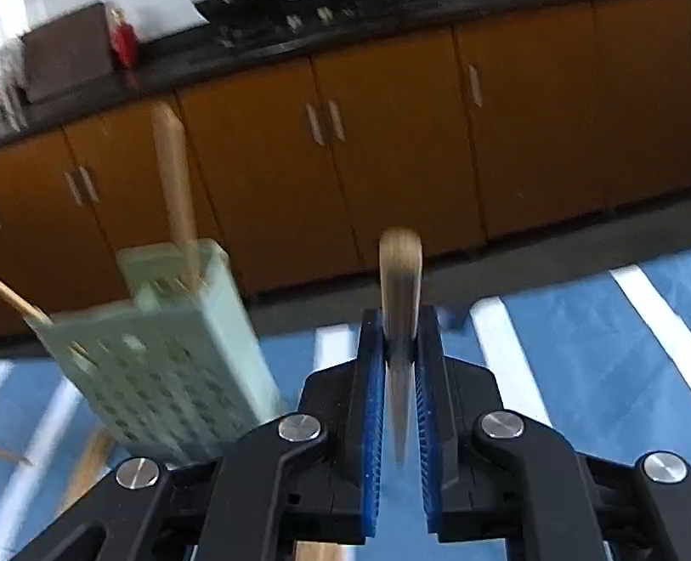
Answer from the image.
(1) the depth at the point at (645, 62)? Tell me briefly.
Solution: Estimated at 1.20 metres.
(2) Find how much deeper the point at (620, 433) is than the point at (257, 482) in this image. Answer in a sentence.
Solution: The point at (620, 433) is 0.21 metres farther back.
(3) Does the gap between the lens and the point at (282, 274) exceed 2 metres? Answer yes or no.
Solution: no
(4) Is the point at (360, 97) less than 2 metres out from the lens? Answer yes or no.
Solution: yes
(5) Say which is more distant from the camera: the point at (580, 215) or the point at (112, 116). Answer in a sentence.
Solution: The point at (580, 215) is more distant.
